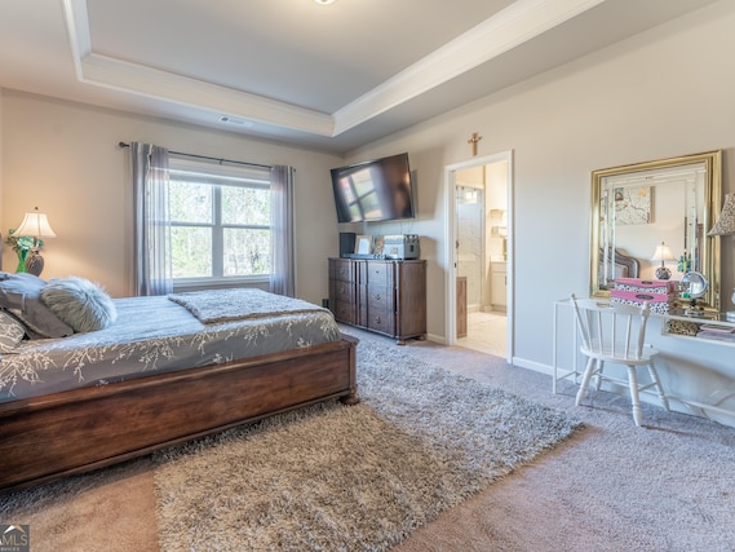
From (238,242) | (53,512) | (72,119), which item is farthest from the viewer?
(238,242)

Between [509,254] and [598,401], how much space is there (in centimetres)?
144

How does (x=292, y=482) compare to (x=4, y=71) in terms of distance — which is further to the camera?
(x=4, y=71)

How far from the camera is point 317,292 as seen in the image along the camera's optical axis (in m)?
5.36

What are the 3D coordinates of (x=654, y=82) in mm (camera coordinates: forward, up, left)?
(2518, 1331, -1967)

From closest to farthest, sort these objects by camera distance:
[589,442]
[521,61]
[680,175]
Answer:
1. [589,442]
2. [680,175]
3. [521,61]

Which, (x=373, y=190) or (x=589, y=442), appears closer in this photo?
(x=589, y=442)

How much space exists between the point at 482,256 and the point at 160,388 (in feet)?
18.0

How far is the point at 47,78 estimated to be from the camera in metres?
3.08

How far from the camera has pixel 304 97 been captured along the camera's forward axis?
160 inches

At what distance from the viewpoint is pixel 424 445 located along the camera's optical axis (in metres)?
1.98

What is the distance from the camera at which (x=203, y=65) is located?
11.0 feet

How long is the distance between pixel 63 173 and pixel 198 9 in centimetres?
227

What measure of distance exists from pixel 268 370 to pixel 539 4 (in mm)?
3010

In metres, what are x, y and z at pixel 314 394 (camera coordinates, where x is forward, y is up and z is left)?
(2.35, -0.78, 0.35)

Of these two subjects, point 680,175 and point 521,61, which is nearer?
point 680,175

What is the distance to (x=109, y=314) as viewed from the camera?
2111mm

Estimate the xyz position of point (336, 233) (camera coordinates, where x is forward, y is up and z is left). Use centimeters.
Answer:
(555, 66, 48)

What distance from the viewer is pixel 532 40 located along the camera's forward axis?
2.61 meters

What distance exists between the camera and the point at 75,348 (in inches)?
64.3

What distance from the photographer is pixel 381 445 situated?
1.96 metres

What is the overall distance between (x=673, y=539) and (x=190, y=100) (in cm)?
465

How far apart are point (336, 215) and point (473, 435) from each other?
4039 millimetres
